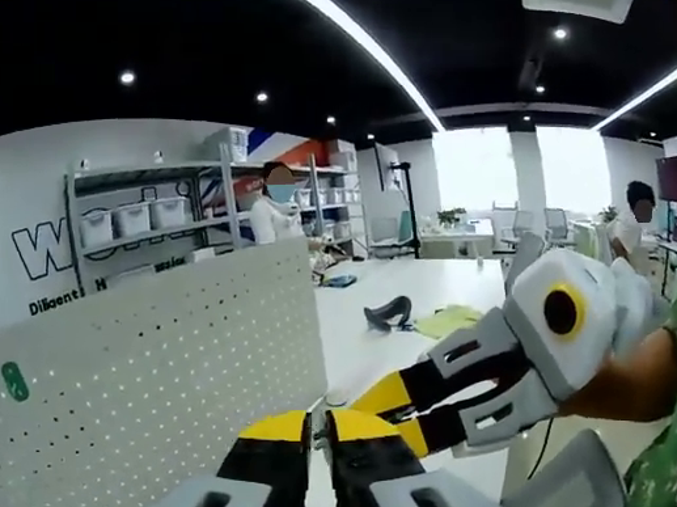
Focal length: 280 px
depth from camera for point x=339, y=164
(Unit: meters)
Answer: 4.975 meters
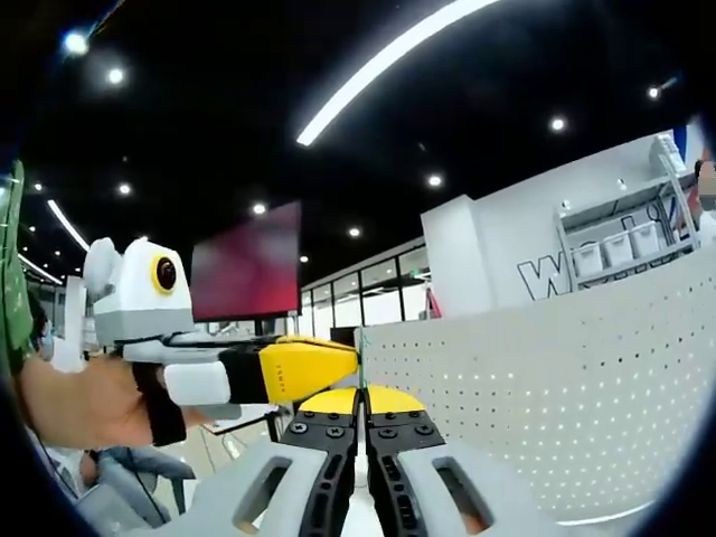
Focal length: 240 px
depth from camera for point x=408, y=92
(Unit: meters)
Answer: 1.703 meters
